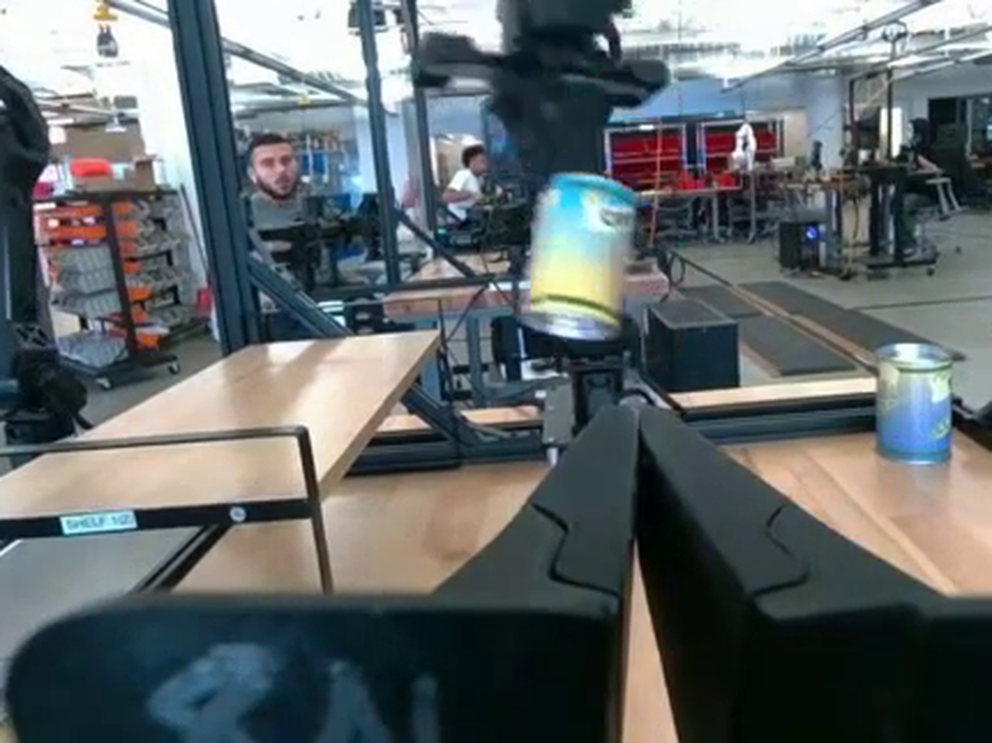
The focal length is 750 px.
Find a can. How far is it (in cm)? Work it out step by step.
Pixel: (914, 365)
Opposite edges: (914, 344), (914, 462)
Span in pixels = 462 - 344 = 118 px
True span ≈ 11.0 cm
Distance = focal length × true span / span in pixels = 750 × 11.0 / 118 = 69.9 cm
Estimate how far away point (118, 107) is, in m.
4.950
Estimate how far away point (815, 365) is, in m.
3.958
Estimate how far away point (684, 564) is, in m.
0.083
